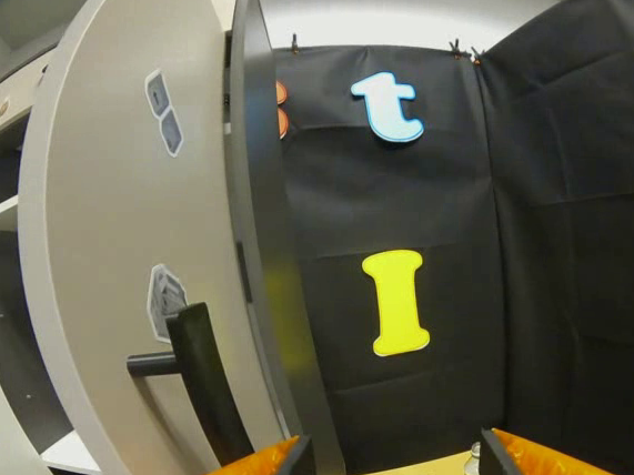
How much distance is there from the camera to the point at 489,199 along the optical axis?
104.1 centimetres

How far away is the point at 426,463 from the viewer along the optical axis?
2.387ft

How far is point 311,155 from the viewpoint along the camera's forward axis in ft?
3.354

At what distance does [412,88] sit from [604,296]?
0.933 metres

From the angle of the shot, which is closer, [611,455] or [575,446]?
[611,455]

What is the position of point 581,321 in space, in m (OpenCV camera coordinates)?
(0.656, 0.224, 0.688)

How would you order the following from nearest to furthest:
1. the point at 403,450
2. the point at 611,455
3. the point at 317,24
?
1. the point at 611,455
2. the point at 403,450
3. the point at 317,24

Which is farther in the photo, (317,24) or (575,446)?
(317,24)

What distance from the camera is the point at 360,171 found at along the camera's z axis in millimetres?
1027

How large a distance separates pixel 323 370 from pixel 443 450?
1.775ft

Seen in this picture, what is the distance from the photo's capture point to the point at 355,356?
3.137 feet

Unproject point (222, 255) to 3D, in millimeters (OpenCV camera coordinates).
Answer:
(-82, 16, 302)

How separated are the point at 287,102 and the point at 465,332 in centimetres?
98.2

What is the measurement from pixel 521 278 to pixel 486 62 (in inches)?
34.62

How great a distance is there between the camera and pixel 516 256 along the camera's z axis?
3.128 ft

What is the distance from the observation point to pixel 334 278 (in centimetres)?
98.1

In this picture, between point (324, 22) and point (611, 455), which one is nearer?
point (611, 455)

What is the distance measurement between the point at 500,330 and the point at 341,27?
1.349 m

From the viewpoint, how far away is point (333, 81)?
106.7 cm

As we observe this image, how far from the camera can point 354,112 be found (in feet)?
3.454

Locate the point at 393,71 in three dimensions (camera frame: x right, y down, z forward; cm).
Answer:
(23.0, -65.7, 108.9)

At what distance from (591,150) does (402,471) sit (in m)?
1.048

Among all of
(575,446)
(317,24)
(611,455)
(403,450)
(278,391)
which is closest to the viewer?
(278,391)
